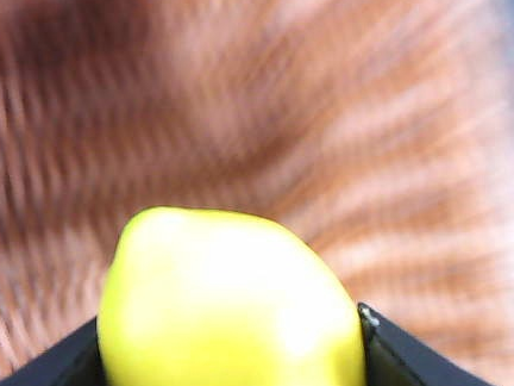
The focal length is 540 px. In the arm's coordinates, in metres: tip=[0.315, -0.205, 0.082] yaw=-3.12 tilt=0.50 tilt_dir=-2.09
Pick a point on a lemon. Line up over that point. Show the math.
Lemon: pixel (234, 349)
Going straight down, the gripper lands at: (237, 323)
Gap right in the image ~ -0.010 m
Gap up in the image ~ 0.000 m
Image right, in the arm's axes = (cos(yaw), sin(yaw)) = (cos(-3.12), sin(-3.12)) = (-1.000, -0.022)
Image up, in the arm's axes = (-sin(yaw), cos(yaw)) = (0.022, -1.000)
Move = gap right * image right + gap up * image up = -0.010 * (-1.000, -0.022) + 0.000 * (0.022, -1.000) = (0.010, 0.000) m
Target = tip + move = (0.315, -0.205) + (0.010, 0.000) = (0.325, -0.205) m
Distance to move = sqrt(0.010**2 + 0.000**2) = 0.010 m
Lined up before moving (within 0.02 m)? 0.010 < 0.02, so yes
